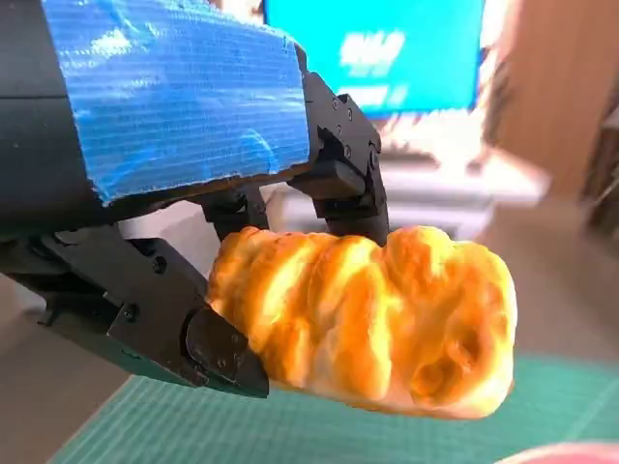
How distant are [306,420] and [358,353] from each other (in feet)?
0.673

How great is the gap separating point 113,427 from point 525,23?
2.849 metres

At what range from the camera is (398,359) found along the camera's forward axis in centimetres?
11.2

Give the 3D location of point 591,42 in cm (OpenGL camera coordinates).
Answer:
(171.0, 116.3, -227.1)

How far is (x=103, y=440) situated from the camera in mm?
258

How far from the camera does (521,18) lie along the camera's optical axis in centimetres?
226.2

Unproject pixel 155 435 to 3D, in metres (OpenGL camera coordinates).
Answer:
(-0.107, -0.141, -0.264)

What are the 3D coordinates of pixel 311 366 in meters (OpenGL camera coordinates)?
(0.001, -0.041, -0.118)

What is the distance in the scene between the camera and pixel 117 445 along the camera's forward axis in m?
0.254

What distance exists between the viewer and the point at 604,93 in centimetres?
235.6

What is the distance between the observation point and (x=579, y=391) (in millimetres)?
326

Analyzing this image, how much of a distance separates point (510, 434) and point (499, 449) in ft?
0.066

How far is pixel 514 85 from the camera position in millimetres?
2404

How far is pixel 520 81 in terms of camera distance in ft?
7.852

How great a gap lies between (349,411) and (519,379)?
0.165m

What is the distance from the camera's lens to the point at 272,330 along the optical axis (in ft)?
0.402

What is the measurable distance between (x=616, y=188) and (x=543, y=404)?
2.662m

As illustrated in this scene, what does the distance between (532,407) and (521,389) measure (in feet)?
0.072
